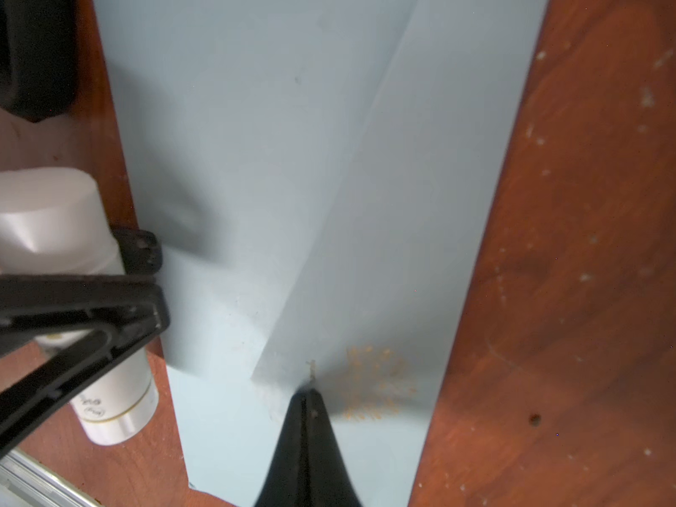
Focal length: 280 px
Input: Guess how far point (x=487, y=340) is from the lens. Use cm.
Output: The depth of point (x=487, y=340) is 8.8cm.
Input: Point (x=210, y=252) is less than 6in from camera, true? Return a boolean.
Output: True
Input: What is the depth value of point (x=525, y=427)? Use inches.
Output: The camera sees point (x=525, y=427) at a depth of 3.8in.
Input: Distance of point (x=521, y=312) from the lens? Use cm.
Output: The range from the camera to point (x=521, y=312) is 8.3cm.
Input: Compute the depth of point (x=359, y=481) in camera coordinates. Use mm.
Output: The camera sees point (x=359, y=481) at a depth of 121mm.
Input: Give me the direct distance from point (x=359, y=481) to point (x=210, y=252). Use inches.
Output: The actual distance between point (x=359, y=481) and point (x=210, y=252) is close to 4.2in.
